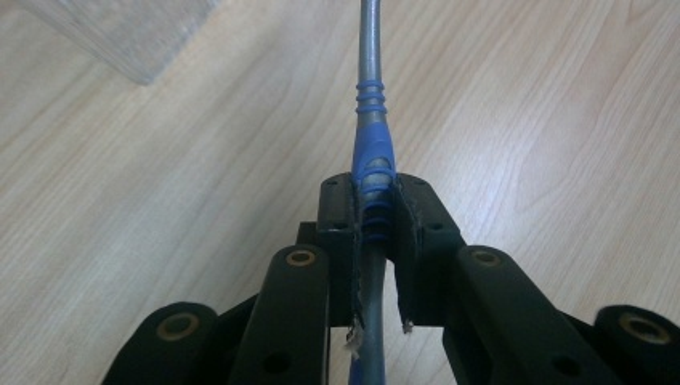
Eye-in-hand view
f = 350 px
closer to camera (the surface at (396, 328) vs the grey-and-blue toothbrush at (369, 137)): grey-and-blue toothbrush at (369, 137)
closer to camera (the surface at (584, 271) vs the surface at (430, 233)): surface at (430, 233)
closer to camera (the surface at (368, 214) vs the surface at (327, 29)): surface at (368, 214)
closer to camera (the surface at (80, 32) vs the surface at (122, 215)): surface at (80, 32)
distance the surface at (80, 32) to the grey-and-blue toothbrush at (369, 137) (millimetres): 120
